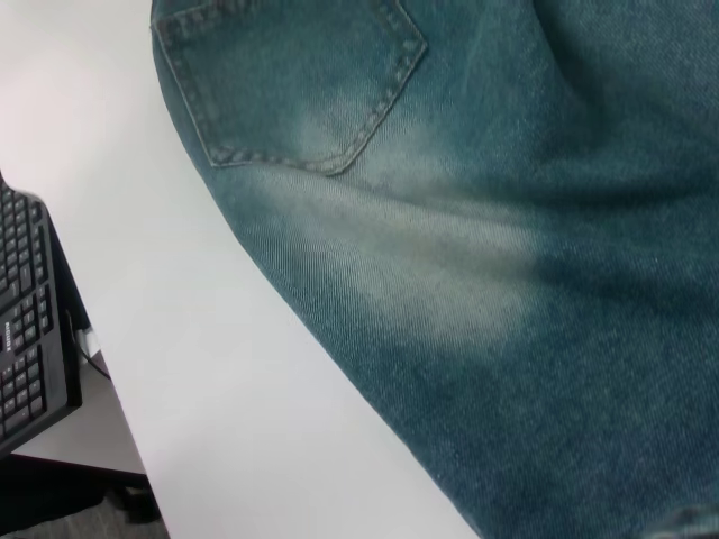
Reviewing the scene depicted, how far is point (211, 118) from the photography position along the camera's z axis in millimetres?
338

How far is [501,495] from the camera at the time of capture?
22.6cm

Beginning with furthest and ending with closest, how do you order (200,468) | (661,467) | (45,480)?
(45,480)
(200,468)
(661,467)

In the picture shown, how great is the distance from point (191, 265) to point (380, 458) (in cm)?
14.7

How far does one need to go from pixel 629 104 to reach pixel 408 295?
104 mm

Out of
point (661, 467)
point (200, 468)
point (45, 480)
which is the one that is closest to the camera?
point (661, 467)

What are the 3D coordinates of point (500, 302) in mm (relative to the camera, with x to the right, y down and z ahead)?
(49, 12, 251)

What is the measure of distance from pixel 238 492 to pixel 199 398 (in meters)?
0.050

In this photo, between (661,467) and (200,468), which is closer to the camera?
(661,467)

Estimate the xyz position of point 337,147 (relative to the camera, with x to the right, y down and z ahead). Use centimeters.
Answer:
(-1.3, -5.7, 31.1)

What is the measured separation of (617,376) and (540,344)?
2.7 cm

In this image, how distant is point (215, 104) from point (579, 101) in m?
0.182

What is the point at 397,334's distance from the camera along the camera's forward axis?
258 millimetres

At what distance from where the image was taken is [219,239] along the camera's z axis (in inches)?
13.33

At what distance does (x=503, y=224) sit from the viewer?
257mm

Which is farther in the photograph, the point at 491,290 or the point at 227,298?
the point at 227,298

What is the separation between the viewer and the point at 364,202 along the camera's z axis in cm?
28.5

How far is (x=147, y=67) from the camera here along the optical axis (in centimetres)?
42.2

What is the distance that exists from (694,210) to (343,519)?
0.164 m

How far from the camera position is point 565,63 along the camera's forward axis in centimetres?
25.0

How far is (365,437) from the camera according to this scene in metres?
0.259

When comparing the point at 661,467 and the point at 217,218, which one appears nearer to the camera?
the point at 661,467

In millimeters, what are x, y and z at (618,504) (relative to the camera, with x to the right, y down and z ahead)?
(78, 72, 212)
